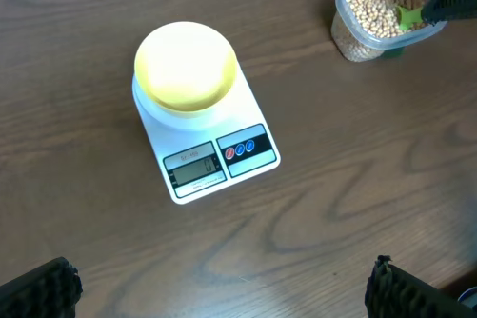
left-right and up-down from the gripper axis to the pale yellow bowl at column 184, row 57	Left: 5.4 cm, up: 2.9 cm.
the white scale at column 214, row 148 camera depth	40.2 cm.
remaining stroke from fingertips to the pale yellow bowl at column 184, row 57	34.8 cm.
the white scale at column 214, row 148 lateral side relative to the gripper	Left.
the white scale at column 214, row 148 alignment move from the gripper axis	Left: 1.5 cm, down: 7.7 cm.
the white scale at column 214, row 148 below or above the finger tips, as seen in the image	Above.
